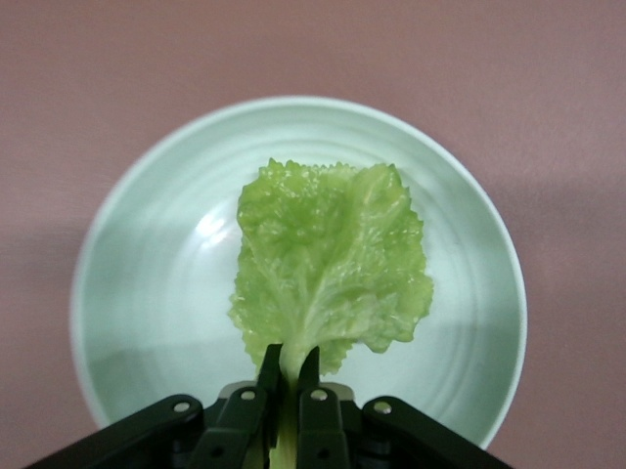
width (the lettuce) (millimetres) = 80
